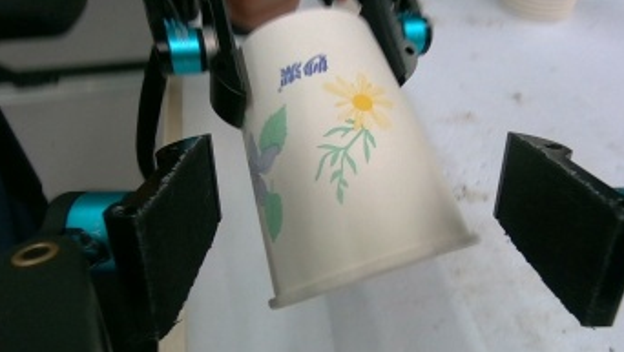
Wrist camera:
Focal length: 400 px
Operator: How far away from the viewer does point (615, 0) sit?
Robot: 40.8 cm.
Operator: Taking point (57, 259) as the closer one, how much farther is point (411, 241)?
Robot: 3.6 cm.
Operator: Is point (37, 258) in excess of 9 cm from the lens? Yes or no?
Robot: No.
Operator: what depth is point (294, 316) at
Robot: 20.0 cm.
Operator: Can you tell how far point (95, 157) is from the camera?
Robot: 118.5 cm.
